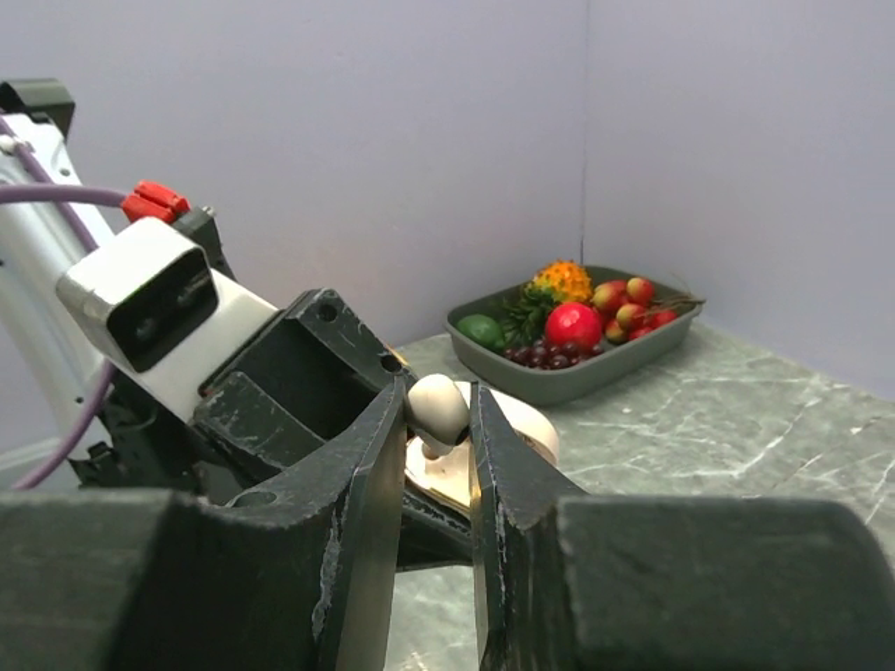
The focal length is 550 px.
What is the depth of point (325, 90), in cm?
71.1
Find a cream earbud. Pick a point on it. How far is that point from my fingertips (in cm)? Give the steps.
Where the fingertips would meet: at (438, 401), depth ≈ 14.9 cm
Cream earbud: at (437, 404), depth ≈ 13.3 cm
Ahead = object depth − fingertip depth = 13.3 − 14.9 = -1.6 cm
Right of the fingertips ≈ 0.0 cm
Down from the fingertips ≈ -0.1 cm
Total distance = √(ahead² + right² + down²) = √((-1.6)² + 0.0² + (-0.1)²) = 1.6 cm
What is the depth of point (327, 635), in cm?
7.2
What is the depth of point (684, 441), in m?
0.62
